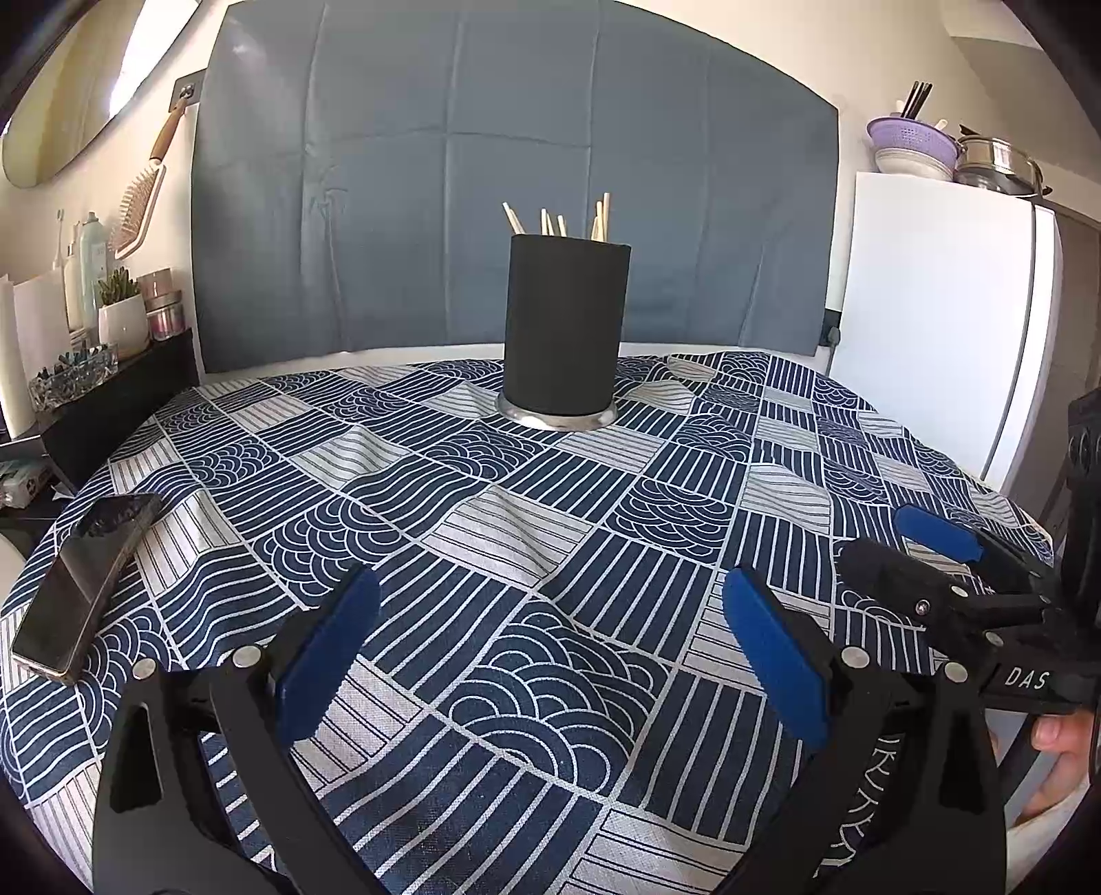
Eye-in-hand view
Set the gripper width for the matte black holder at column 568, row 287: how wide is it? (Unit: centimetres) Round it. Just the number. 10
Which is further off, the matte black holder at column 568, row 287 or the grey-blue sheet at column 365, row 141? grey-blue sheet
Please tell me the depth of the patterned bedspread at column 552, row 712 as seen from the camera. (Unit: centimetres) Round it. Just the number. 14
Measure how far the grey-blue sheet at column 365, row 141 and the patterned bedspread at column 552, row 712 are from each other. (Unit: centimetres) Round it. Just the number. 63
